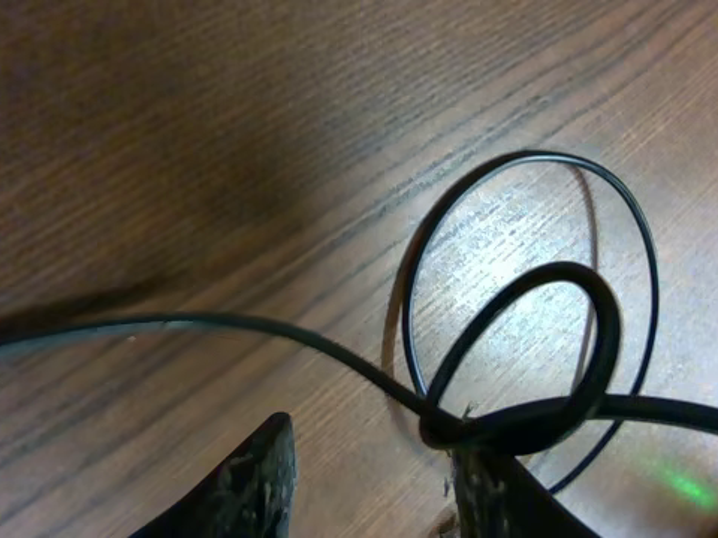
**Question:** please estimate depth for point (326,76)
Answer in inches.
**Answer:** 5.1 inches

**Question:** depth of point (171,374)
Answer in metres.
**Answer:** 0.124 metres

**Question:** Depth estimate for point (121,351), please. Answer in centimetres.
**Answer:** 11.8 centimetres

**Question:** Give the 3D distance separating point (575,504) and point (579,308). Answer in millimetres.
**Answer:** 97 millimetres

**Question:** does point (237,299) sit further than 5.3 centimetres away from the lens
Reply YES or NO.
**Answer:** YES

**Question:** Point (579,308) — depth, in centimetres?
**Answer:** 19.4 centimetres

